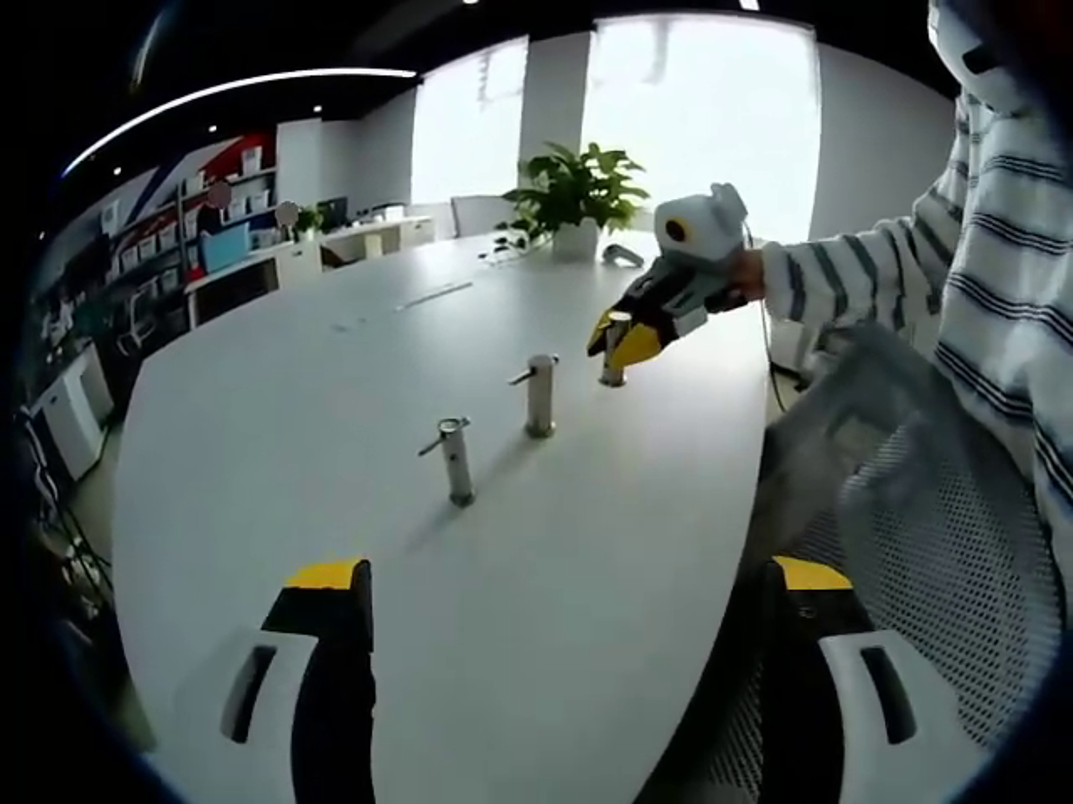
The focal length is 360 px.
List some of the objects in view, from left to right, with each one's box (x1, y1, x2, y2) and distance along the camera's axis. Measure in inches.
1. white desk: [114, 238, 768, 804]; 8.0 in
2. white desk: [184, 241, 324, 330]; 76.3 in
3. green potted plant: [295, 206, 324, 240]; 86.2 in
4. white desk: [320, 216, 434, 263]; 125.3 in
5. gray office chair: [451, 196, 513, 238]; 63.5 in
6. green potted plant: [495, 142, 651, 261]; 33.2 in

